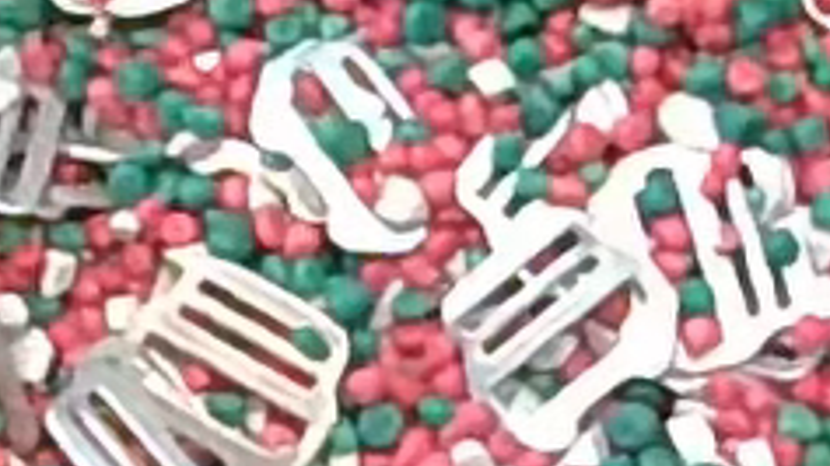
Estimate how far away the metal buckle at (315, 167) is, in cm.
49.3
